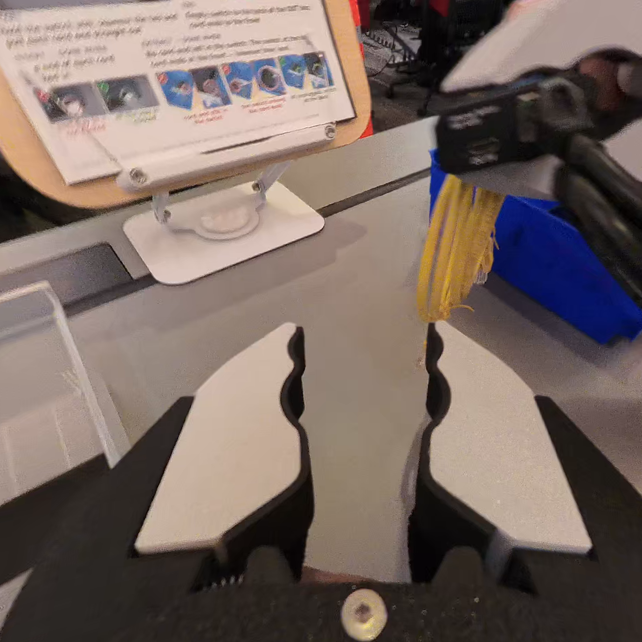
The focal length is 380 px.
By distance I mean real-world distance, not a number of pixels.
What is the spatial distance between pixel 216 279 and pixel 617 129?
397mm

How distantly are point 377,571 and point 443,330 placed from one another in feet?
0.680

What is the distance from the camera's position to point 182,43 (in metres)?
0.363

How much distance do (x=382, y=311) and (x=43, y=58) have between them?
0.337m

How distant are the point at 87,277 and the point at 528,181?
471 mm

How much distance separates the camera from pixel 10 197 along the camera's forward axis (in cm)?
180.6

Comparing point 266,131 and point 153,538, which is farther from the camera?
point 266,131

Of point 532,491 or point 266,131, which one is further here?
point 266,131

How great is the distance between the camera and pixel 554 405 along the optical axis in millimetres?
81

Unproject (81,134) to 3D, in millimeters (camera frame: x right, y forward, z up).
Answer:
(-185, 340, 144)

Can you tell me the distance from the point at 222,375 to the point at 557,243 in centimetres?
36.9

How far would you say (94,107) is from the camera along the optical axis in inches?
13.47

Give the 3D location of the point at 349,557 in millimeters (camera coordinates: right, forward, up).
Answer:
(20, 244, -164)

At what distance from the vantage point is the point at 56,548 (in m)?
0.063

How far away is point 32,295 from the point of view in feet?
0.986

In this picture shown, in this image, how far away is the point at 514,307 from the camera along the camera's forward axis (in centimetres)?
40.5

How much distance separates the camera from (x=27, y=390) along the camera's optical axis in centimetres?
36.2

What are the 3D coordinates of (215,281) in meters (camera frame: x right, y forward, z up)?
(-0.118, 0.459, 0.042)

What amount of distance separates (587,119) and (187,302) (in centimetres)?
39.5

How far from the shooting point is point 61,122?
0.335 metres
